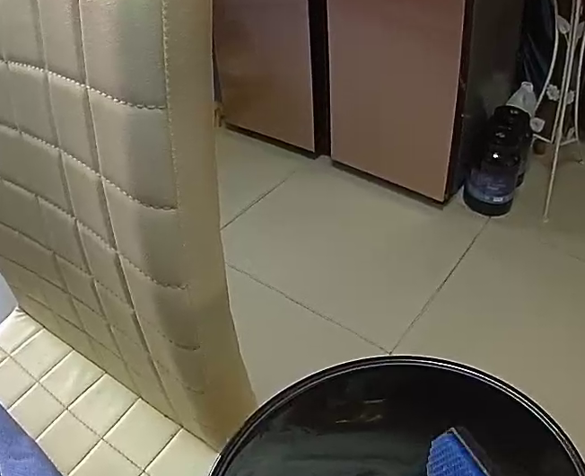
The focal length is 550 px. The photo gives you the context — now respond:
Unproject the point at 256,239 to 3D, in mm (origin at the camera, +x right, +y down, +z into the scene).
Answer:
(-97, 4, 1475)

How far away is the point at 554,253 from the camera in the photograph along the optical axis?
4.608 feet

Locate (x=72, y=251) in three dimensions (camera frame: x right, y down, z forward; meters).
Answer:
(-0.192, 0.011, 0.457)

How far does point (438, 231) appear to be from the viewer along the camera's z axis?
4.866ft

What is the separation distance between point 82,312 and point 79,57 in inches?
11.88

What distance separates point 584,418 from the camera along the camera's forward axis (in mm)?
1021

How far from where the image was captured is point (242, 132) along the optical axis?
6.253 feet

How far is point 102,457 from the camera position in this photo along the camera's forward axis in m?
0.53

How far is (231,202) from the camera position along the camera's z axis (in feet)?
5.27

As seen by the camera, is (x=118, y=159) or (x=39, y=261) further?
(x=39, y=261)

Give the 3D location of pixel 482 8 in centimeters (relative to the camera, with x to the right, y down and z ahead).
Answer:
(49.0, -57.6, 125.1)

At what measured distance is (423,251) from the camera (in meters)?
1.43

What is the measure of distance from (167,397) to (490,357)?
86.8 cm

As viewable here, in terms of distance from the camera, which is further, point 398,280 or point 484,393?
point 398,280

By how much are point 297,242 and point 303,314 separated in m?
0.25

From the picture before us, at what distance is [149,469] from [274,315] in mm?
761

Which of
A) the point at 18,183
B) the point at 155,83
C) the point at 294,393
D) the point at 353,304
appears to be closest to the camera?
the point at 155,83

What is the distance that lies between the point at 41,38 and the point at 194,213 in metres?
0.16

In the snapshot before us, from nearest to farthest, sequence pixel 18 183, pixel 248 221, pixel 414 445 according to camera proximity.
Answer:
pixel 414 445 → pixel 18 183 → pixel 248 221

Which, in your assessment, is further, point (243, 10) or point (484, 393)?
point (243, 10)

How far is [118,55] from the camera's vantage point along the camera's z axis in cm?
27.6

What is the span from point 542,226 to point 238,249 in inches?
34.44

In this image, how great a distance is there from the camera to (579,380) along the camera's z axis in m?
1.09
